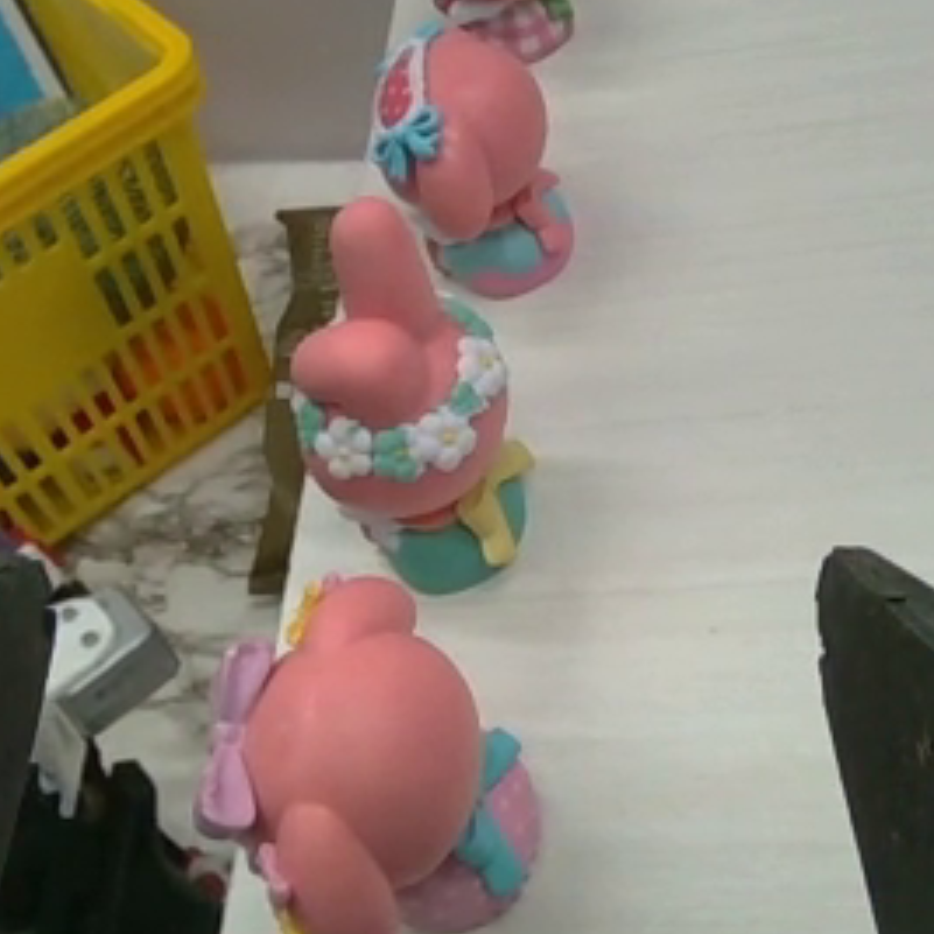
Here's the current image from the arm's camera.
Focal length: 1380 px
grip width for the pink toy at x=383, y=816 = 0.040 meters
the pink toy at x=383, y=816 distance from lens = 0.198 meters
